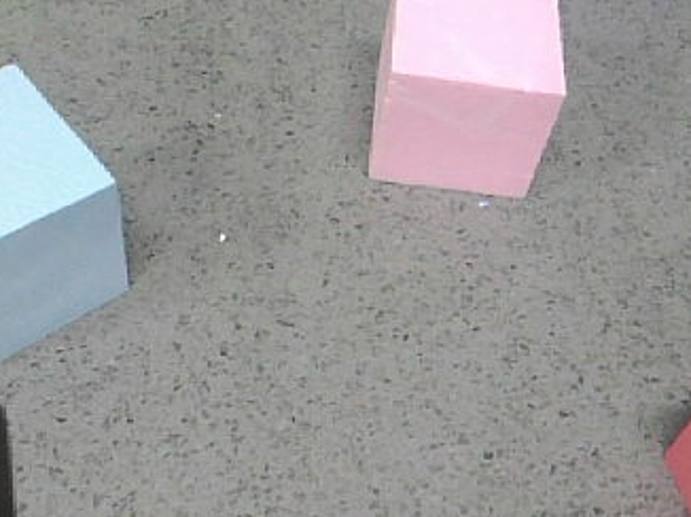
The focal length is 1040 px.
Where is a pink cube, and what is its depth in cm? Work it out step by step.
Location: (471, 56)
Edges: (381, 70), (564, 94)
Size in pixels = √((564 − 381)² + (94 − 70)²) = 185 px
Actual size ≈ 6.4 cm
Distance = focal length × actual size / size in pixels = 1040 × 6.4 / 185 = 36.0 cm
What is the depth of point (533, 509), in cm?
33.2
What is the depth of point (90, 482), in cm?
31.9
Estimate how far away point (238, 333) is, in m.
0.357
